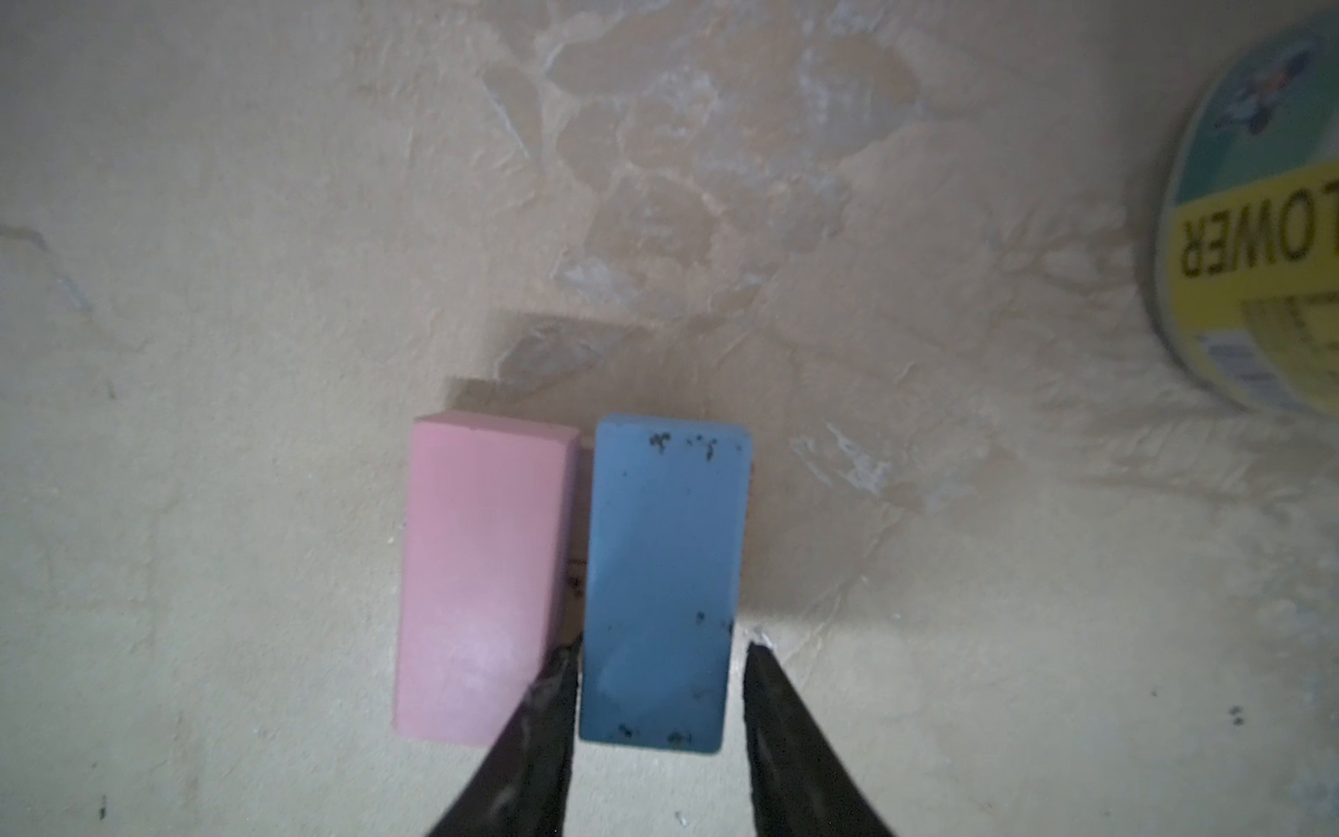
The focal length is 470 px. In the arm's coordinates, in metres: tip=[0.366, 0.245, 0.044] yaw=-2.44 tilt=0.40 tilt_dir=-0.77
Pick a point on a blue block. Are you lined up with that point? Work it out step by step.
Blue block: pixel (663, 579)
Going straight down, the gripper lands at: (657, 682)
Gap right in the picture ≈ 0.002 m
Gap up in the picture ≈ 0.021 m
Picture right, in the arm's axes = (cos(yaw), sin(yaw)) = (cos(-2.44), sin(-2.44)) = (-0.764, -0.645)
Picture up, in the arm's axes = (-sin(yaw), cos(yaw)) = (0.645, -0.764)
Move = gap right * picture right + gap up * picture up = 0.002 * (-0.764, -0.645) + 0.021 * (0.645, -0.764) = (0.012, -0.017) m
New position = tip + move = (0.366, 0.245) + (0.012, -0.017) = (0.378, 0.228) m
Length of the move = sqrt(0.012^2 + (-0.017)^2) = 0.021 m
Lined up (within 0.02 m)? 0.021 >= 0.02, so no
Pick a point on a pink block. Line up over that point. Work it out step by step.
Pink block: pixel (478, 572)
Going straight down, the gripper lands at: (657, 682)
Gap right in the picture ≈ -0.034 m
Gap up in the picture ≈ 0.022 m
Picture right, in the arm's axes = (cos(yaw), sin(yaw)) = (cos(-2.44), sin(-2.44)) = (-0.764, -0.645)
Picture up, in the arm's axes = (-sin(yaw), cos(yaw)) = (0.645, -0.764)
Move = gap right * picture right + gap up * picture up = -0.034 * (-0.764, -0.645) + 0.022 * (0.645, -0.764) = (0.040, 0.005) m
New position = tip + move = (0.366, 0.245) + (0.040, 0.005) = (0.406, 0.250) m
Length of the move = sqrt(0.040^2 + 0.005^2) = 0.040 m
Lined up before the move (within 0.02 m)? 0.040 >= 0.02, so no
